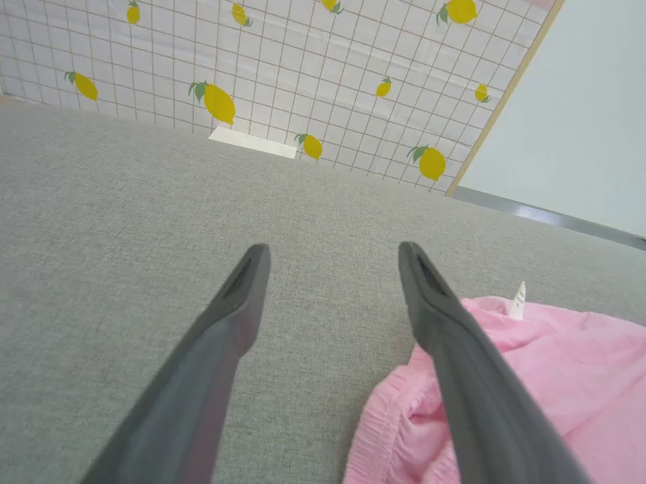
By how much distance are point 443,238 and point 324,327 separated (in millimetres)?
181

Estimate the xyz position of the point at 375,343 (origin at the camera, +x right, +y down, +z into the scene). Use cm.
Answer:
(3.4, 6.7, 21.9)

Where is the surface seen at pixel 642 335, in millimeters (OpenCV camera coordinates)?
(256, 76, 257)

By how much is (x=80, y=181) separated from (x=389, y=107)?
2.362 feet

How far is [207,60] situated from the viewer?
75.5 centimetres

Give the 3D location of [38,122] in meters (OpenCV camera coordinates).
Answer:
(-0.299, -0.126, 0.330)

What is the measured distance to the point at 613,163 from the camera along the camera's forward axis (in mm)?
1074

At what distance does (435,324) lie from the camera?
0.085 metres

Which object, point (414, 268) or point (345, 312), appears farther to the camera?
point (345, 312)

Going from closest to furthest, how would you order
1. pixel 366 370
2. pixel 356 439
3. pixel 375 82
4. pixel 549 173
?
pixel 356 439 < pixel 366 370 < pixel 375 82 < pixel 549 173

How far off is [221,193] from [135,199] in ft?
0.228

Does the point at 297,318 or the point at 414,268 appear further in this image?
the point at 297,318

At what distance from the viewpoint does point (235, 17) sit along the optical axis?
696 millimetres

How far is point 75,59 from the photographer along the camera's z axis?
76.0 cm

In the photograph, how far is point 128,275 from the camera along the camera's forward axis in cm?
21.1

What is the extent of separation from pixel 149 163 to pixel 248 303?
0.279 m

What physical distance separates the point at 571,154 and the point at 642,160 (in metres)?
0.256

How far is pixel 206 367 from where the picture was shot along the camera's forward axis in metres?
0.070

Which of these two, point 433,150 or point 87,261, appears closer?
point 87,261

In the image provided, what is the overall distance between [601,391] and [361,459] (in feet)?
0.559

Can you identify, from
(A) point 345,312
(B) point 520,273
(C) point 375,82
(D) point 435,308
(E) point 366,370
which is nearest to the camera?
(D) point 435,308

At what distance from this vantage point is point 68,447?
0.464 ft

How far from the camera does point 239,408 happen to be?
171 millimetres
